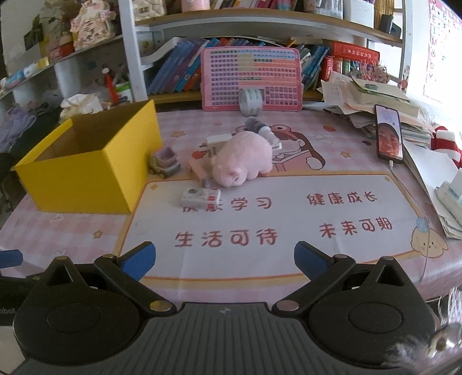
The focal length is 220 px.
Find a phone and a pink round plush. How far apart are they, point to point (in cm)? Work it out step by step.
Phone: pixel (389, 136), depth: about 39.3 cm
Pink round plush: pixel (246, 155), depth: about 32.3 cm
Difference in the image plane: about 37.2 cm
Depth difference = 39.3 - 32.3 = 7.0 cm
Distance = sqrt(difference in the image plane^2 + depth difference^2) = sqrt(37.2^2 + 7.0^2) = 37.9 cm
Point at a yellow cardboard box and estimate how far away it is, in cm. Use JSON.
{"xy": [90, 166], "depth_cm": 25.8}
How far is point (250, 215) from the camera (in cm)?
31.0
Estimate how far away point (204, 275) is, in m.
0.24
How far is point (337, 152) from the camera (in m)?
0.43
